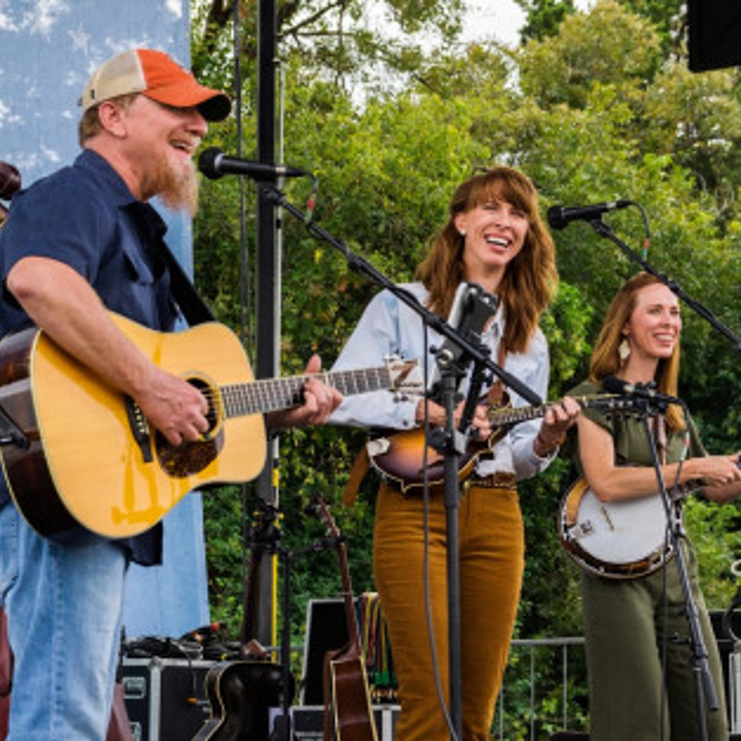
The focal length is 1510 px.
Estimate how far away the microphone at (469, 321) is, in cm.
355.5
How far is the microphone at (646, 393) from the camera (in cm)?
431.6
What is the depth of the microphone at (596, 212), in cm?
479.7
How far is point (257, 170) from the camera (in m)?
3.701
